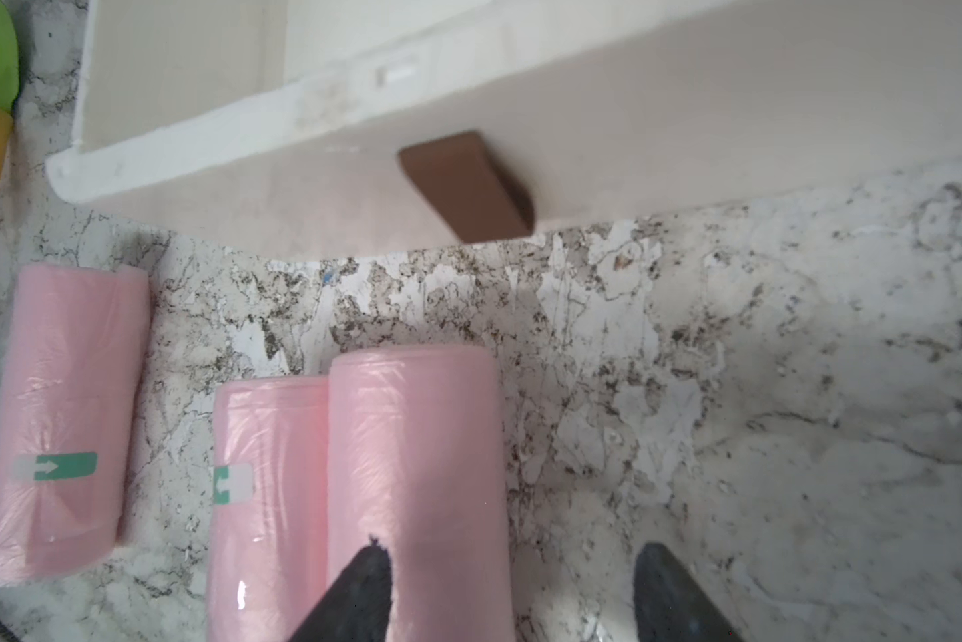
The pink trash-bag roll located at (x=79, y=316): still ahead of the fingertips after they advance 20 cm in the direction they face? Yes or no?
No
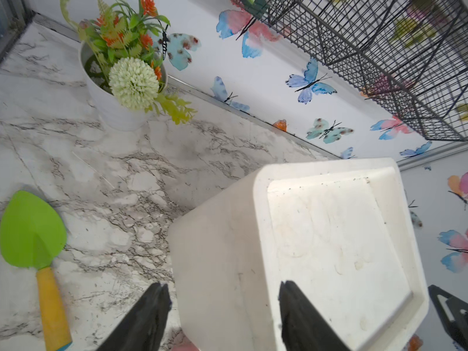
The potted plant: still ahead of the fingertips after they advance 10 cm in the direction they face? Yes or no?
Yes
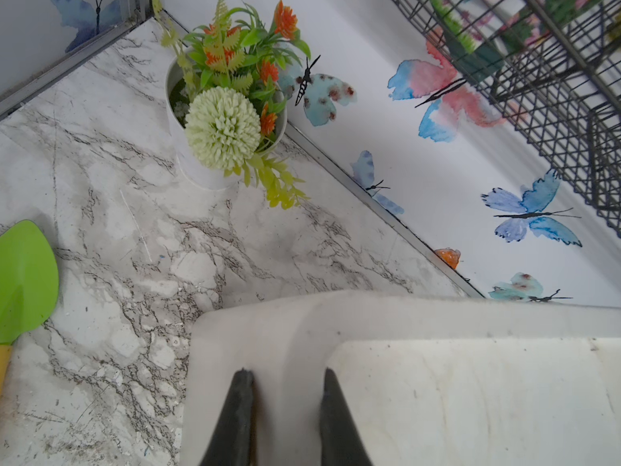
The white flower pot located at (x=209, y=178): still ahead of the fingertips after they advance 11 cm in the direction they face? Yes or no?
Yes
